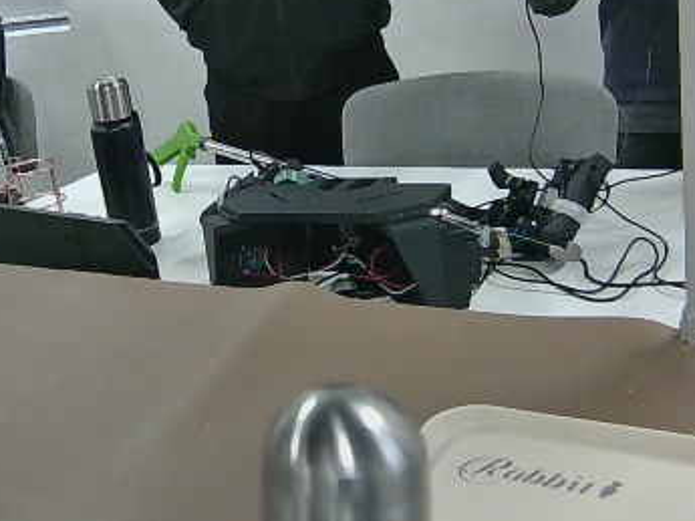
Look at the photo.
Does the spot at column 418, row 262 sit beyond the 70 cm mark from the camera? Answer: Yes.
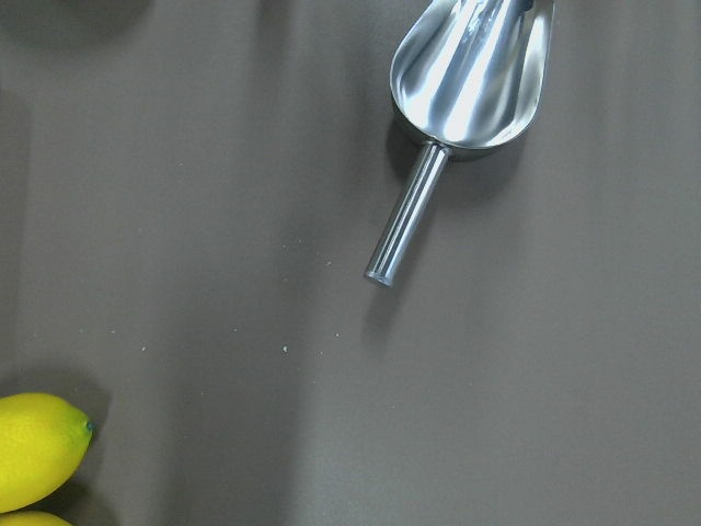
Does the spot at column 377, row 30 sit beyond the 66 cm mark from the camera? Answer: No.
